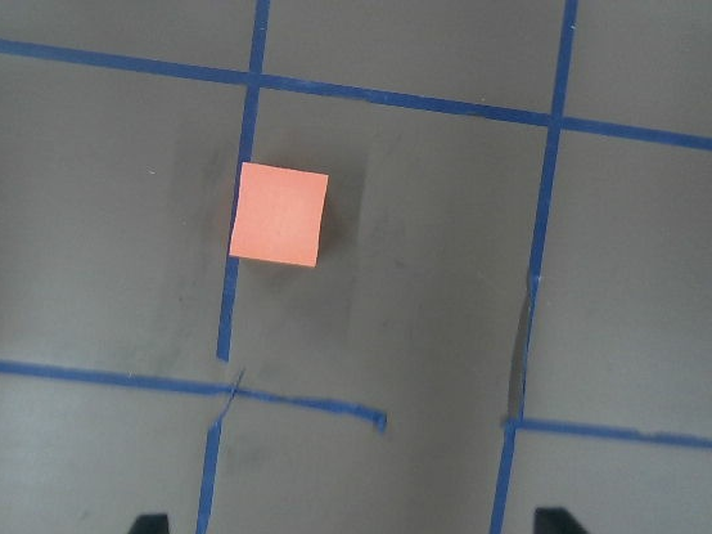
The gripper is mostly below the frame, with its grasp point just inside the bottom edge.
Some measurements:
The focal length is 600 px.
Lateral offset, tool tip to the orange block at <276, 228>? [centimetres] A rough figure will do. From here, 3 centimetres left.
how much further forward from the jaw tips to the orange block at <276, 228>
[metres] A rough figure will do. Around 0.25 metres forward.
